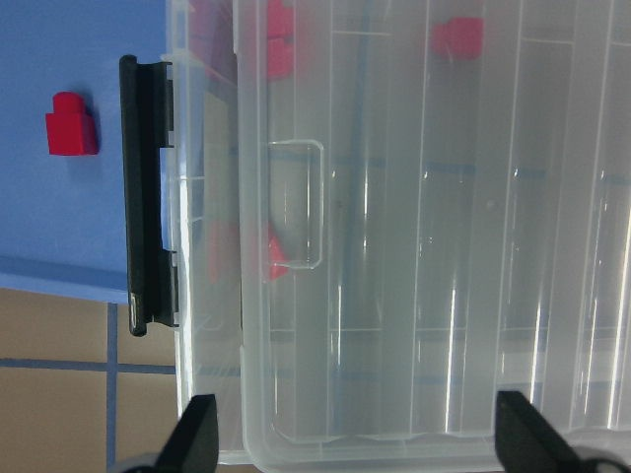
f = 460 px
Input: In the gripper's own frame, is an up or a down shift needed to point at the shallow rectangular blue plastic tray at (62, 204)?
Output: up
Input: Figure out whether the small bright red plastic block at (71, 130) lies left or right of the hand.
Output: left
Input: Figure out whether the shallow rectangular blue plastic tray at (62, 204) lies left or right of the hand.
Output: left
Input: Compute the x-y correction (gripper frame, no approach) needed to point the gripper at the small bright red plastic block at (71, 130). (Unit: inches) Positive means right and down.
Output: -9.4, -4.9
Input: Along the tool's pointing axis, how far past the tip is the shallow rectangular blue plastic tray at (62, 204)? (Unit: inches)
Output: 11.7
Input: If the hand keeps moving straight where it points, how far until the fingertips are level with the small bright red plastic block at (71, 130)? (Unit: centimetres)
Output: 26.8
